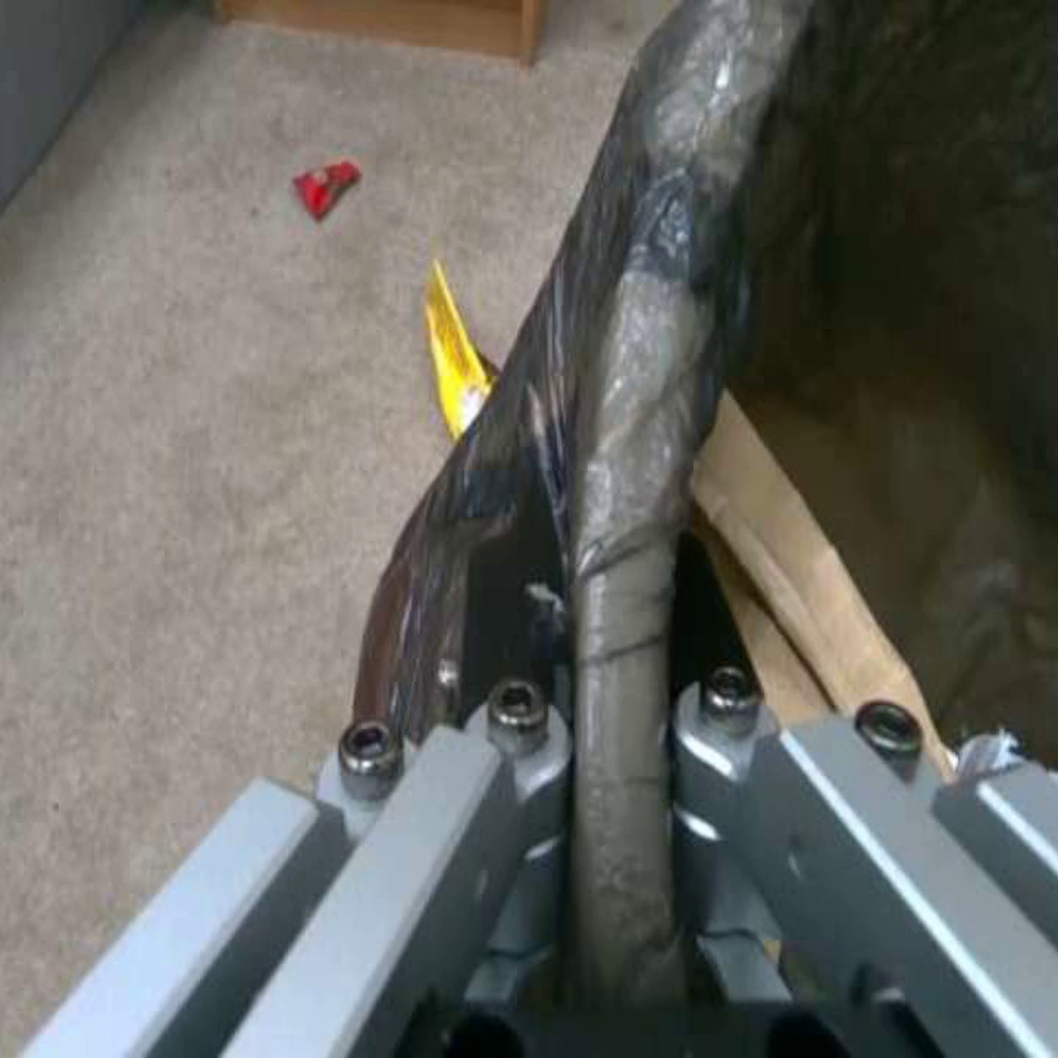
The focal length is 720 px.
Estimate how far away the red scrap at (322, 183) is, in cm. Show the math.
Physical span ≈ 6.3 cm
Opposite edges: (303, 203), (346, 160)
Span in pixels = √((346 − 303)² + (203 − 160)²) = 61 px
Depth = focal length × physical span / span in pixels = 720 × 6.3 / 61 = 74.4 cm
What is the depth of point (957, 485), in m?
0.199
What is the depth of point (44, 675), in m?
0.447
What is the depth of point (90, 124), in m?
0.759
